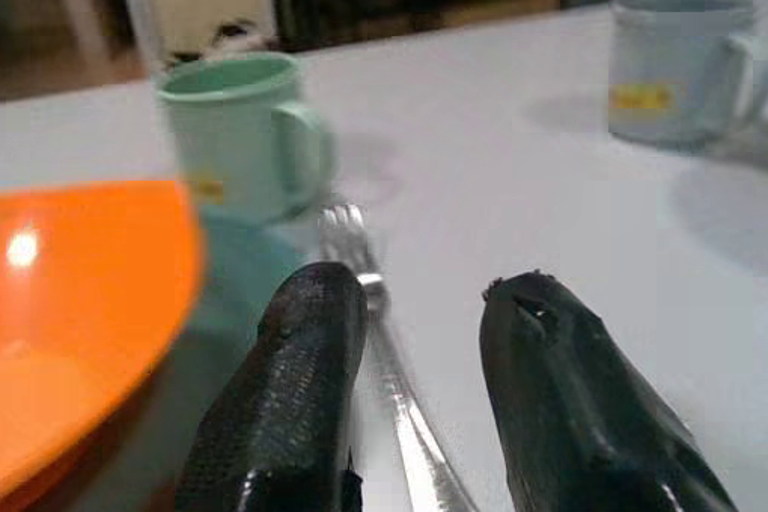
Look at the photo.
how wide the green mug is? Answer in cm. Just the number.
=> 7.8
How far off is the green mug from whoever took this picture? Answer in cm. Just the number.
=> 31.7
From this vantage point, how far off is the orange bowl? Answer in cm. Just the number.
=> 23.9
